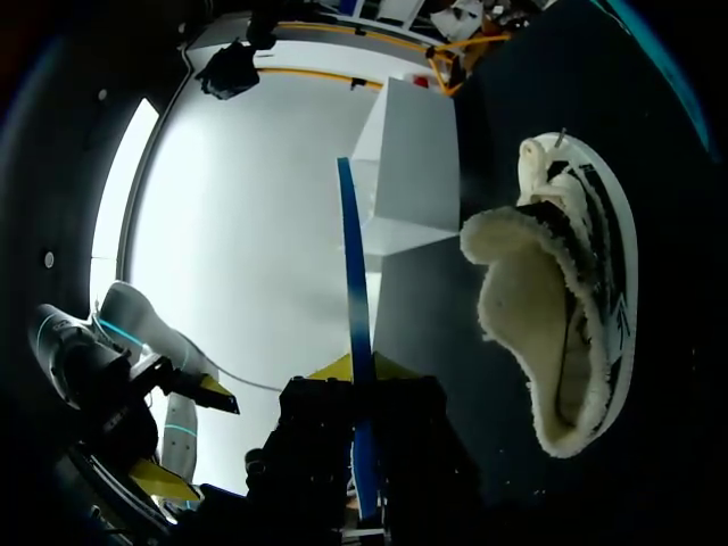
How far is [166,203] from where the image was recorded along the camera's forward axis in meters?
1.257

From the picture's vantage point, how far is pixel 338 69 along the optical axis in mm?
1518

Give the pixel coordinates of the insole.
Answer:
(354, 320)

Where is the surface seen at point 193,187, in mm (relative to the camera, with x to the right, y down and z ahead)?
(-1216, -584, 1314)

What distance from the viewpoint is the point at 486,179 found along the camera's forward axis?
0.291 m

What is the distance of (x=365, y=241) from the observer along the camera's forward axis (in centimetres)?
49.9

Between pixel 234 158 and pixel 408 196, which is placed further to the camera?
pixel 234 158

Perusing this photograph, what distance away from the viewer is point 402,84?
0.340m

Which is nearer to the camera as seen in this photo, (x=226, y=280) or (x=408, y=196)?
(x=408, y=196)

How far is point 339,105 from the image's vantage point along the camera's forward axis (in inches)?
61.70

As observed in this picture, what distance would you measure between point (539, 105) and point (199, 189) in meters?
1.825

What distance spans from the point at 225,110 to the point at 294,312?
5.493 feet

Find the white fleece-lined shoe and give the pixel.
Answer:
[569,296]

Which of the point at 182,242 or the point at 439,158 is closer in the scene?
the point at 439,158

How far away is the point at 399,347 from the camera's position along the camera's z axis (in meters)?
0.522

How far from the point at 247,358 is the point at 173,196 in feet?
4.204

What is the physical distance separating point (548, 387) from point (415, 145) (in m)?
0.360

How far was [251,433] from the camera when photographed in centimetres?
132.2

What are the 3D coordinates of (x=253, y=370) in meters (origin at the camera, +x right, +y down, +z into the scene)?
(-0.748, 0.669, 1.376)
